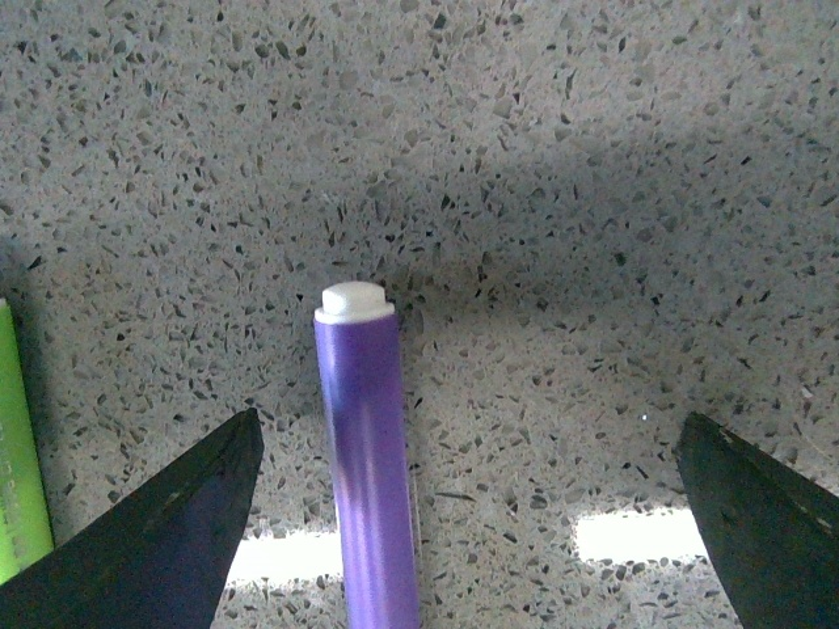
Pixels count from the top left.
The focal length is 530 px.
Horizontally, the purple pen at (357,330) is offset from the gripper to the left.
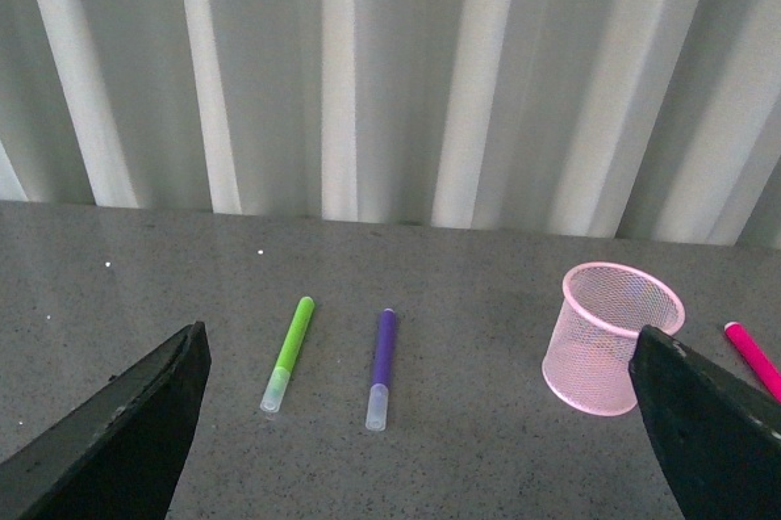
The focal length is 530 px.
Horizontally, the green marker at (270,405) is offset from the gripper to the left.
